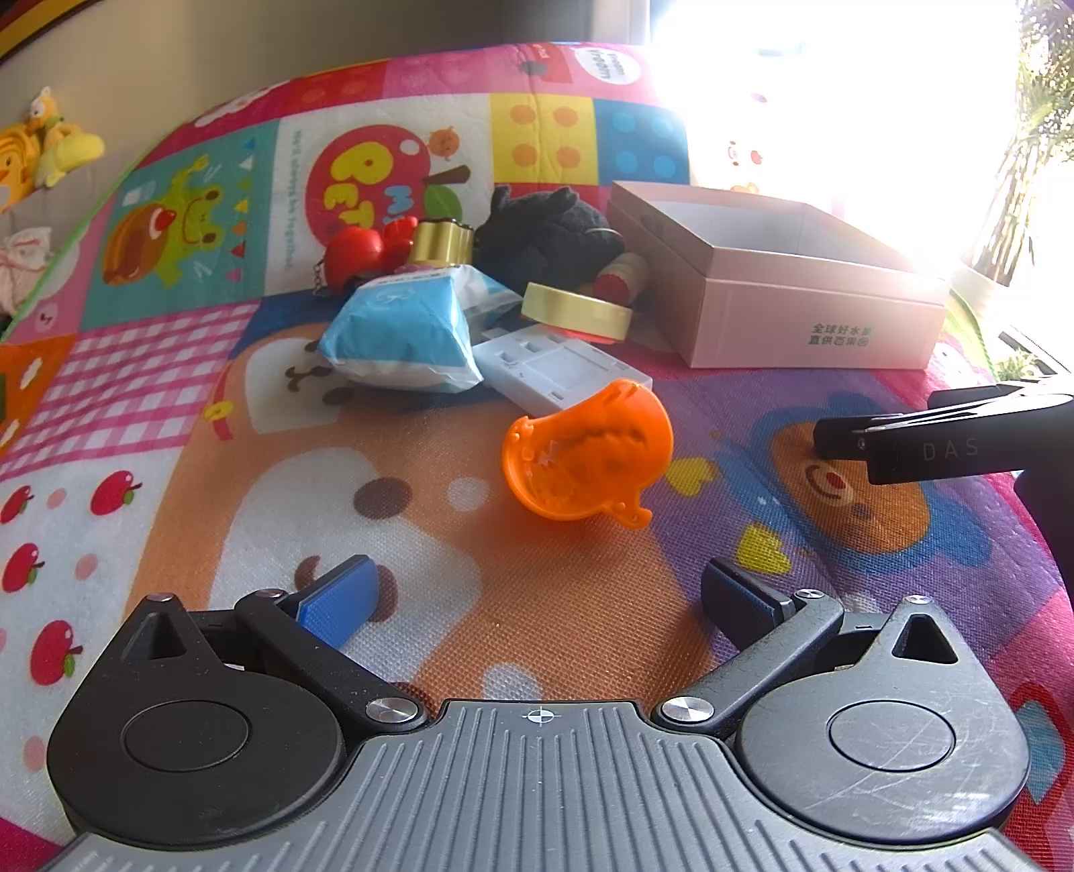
Which way, closer to the camera or farther from it, must the gold cylinder be carried to arrive at the orange plastic toy at (x=588, y=450)?
closer
The orange plastic toy at (x=588, y=450) stays put while the black plush is moved to it. Is that move closer to the camera or farther from the camera?
closer
right or left: where does the yellow tape roll have to go to get to the blue tissue pack?
left
With fingers that open to 13 centimetres, is the orange plastic toy at (x=588, y=450) narrow enough for the gripper to close around it? (Y/N)
Y
To end up at the blue tissue pack, does the red toy at (x=356, y=255) have to move farther from the camera or closer to it?
closer
